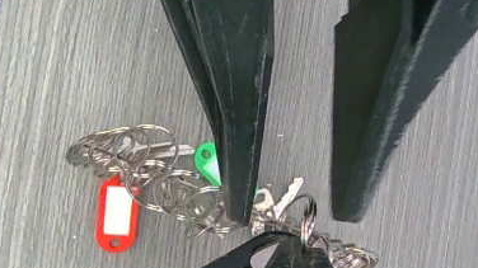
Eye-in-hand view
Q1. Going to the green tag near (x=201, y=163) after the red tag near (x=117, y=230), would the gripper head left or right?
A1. right

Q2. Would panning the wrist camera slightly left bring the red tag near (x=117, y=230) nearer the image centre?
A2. yes

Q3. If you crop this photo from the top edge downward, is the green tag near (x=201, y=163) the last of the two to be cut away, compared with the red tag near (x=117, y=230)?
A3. no

